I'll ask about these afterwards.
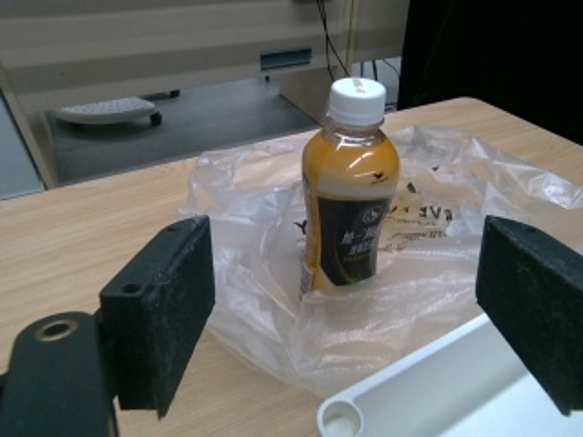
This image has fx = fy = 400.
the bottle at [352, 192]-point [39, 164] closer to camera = the bottle at [352, 192]
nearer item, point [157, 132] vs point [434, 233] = point [434, 233]
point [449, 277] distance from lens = 197 mm
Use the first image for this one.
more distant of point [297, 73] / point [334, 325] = point [297, 73]
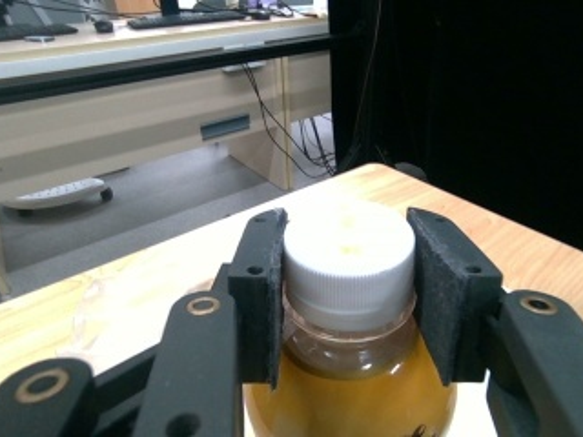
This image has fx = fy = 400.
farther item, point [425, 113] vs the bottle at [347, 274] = point [425, 113]
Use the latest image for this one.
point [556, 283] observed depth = 438 mm
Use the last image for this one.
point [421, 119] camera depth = 1587 mm
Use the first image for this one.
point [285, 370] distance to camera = 178 mm
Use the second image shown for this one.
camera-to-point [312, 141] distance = 1958 mm
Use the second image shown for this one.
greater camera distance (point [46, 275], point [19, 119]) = point [46, 275]
